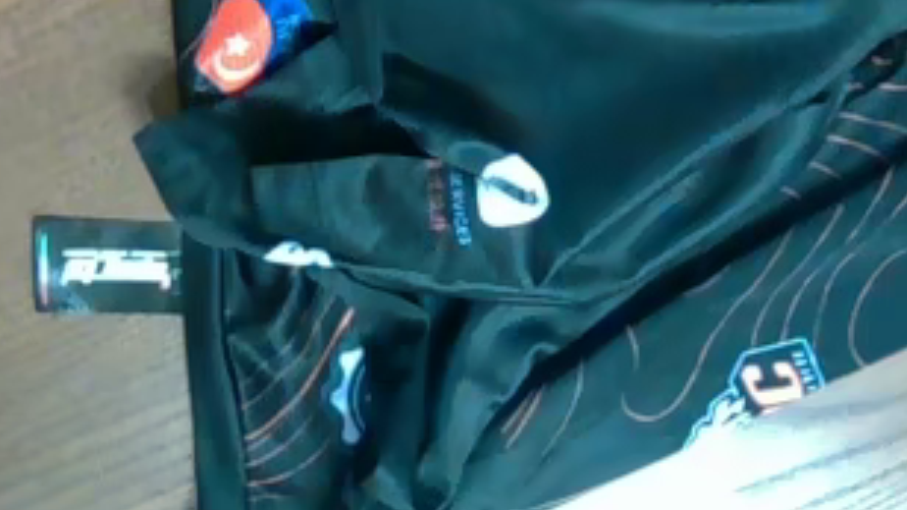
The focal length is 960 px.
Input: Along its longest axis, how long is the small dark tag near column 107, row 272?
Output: roughly 4.5 centimeters
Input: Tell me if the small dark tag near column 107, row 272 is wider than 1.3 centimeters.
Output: yes
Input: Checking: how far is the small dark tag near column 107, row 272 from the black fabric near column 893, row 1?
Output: roughly 26.3 centimeters
